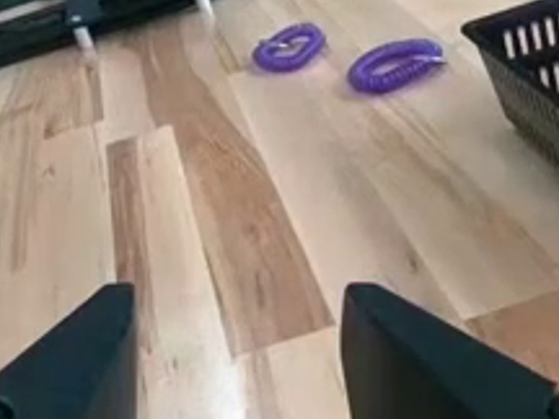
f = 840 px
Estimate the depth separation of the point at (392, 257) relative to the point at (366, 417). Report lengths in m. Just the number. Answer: 0.27
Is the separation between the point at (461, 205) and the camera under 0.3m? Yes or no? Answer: No.
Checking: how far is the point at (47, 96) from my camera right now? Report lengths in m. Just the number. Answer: 0.62
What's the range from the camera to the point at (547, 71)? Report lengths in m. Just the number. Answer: 0.43
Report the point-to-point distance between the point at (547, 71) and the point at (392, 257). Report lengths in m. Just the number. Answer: 0.13
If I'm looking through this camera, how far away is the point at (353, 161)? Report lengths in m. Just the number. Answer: 0.44
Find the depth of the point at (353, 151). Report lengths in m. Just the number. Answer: 0.45
